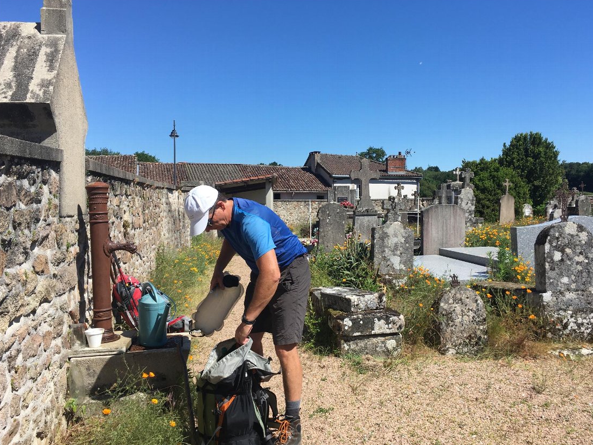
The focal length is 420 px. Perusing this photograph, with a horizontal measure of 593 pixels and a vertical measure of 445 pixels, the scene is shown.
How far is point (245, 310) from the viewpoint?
264cm

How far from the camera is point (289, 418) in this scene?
9.01 ft

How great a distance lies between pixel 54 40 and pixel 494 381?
4501 millimetres

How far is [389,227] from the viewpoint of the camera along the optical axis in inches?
261

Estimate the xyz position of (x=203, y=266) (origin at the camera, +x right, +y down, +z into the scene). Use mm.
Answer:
(-1820, 867, 8232)

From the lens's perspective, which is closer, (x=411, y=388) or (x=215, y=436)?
(x=215, y=436)

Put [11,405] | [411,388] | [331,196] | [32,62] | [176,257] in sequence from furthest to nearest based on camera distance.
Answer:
[331,196]
[176,257]
[411,388]
[32,62]
[11,405]

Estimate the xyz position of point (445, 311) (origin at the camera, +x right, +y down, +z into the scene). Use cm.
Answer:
(152, 91, 430)

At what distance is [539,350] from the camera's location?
4.32 meters

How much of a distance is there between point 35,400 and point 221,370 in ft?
3.47

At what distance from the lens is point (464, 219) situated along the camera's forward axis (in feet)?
32.5

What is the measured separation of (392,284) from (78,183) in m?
4.27

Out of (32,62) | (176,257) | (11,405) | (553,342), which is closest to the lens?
(11,405)

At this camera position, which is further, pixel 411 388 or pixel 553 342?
pixel 553 342

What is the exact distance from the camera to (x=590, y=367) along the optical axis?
414cm

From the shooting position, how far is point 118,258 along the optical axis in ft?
14.6

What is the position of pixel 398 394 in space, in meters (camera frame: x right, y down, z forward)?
(0.86, 1.44, 3.53)

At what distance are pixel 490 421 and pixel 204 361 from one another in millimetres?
2468

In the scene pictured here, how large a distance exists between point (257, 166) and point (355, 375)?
2722 centimetres

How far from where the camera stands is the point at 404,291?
5804 mm

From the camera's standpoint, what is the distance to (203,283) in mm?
7095

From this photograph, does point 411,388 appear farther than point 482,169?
No

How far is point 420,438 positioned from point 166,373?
1860mm
